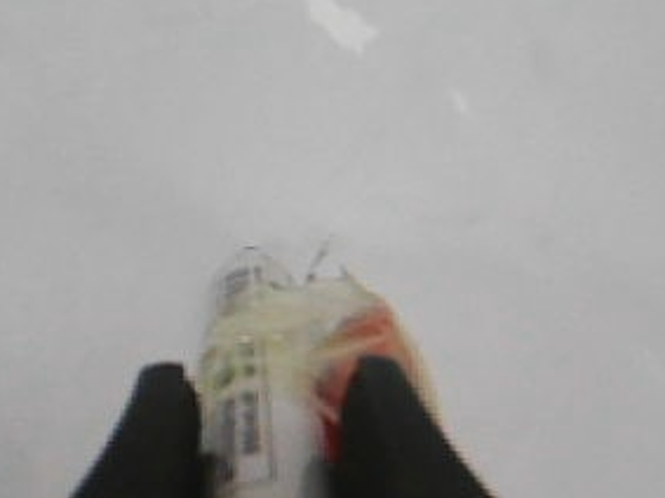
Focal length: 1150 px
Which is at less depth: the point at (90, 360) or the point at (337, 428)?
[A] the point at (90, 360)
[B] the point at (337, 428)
[B]
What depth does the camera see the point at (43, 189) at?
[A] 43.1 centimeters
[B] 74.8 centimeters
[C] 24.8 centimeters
[C]
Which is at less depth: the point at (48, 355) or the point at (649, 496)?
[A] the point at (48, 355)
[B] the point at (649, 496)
[B]
